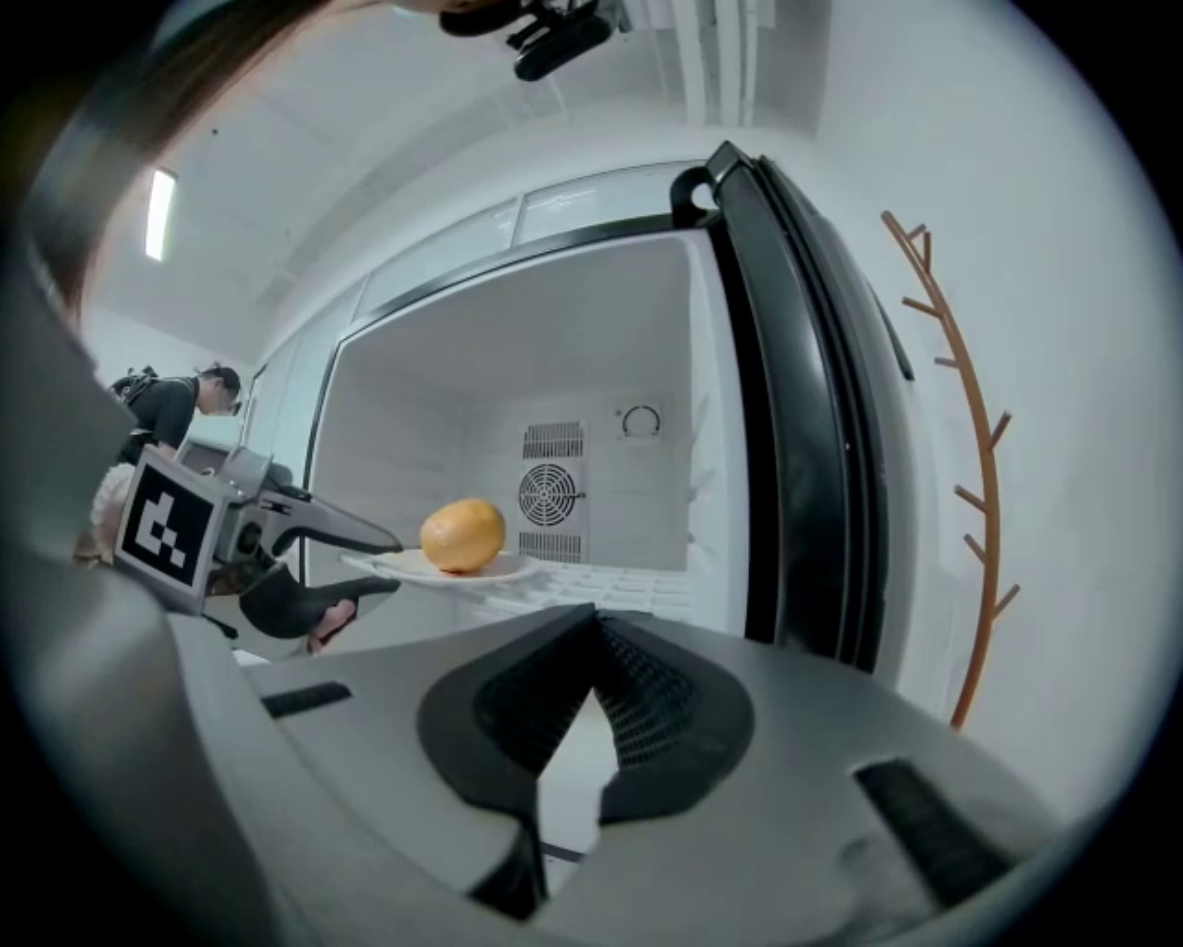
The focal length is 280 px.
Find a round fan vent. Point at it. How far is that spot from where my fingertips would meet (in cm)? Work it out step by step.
Where the fingertips would meet: at (575, 601), depth: about 10.7 cm
Round fan vent: at (548, 494), depth: about 34.9 cm
Forward = object depth - fingertip depth = 34.9 - 10.7 = 24.2 cm
Right of the fingertips: about -5.0 cm
Down from the fingertips: about -2.2 cm
Straight-line distance = sqrt(forward^2 + right^2 + down^2) = sqrt(24.2^2 + (-5.0)^2 + (-2.2)^2) = 24.8 cm
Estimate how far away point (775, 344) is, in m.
0.086
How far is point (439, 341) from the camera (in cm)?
23.2
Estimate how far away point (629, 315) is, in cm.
20.0
